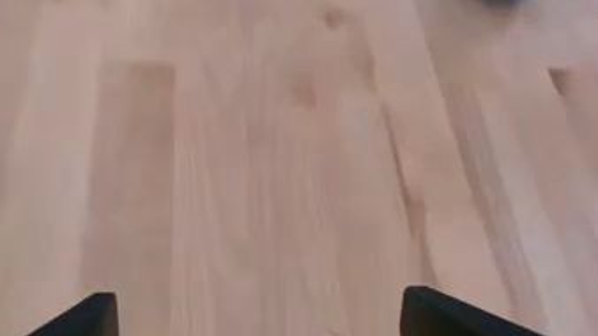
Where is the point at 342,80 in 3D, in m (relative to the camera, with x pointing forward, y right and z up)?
(0.408, 0.028, 0.059)

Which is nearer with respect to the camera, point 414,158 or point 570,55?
point 414,158

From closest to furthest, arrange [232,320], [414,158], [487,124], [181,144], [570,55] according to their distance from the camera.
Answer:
[232,320], [181,144], [414,158], [487,124], [570,55]

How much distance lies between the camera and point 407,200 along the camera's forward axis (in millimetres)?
361

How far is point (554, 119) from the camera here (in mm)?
441

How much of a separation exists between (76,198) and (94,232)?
0.023 metres

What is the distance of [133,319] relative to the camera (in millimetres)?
269

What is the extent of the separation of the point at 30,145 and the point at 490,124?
0.993 feet

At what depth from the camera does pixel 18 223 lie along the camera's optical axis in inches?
11.06

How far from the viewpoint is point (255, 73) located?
1.284 ft

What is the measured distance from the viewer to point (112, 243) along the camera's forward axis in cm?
29.0

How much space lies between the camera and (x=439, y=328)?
96 mm

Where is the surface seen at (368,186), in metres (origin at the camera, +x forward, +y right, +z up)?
(0.359, 0.040, -0.012)

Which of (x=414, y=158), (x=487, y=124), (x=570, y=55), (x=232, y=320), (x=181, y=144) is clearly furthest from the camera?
(x=570, y=55)

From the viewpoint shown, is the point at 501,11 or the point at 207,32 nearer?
the point at 207,32

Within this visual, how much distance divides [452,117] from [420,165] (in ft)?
0.176

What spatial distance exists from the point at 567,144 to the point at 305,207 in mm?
203

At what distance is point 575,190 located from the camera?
1.324 feet

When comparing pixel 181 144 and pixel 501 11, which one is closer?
pixel 181 144

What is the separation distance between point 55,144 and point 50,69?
0.194 ft

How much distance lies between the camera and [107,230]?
11.55 inches

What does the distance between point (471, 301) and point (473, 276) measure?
0.016 metres

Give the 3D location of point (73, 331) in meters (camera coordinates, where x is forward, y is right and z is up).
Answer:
(0.080, -0.033, -0.024)
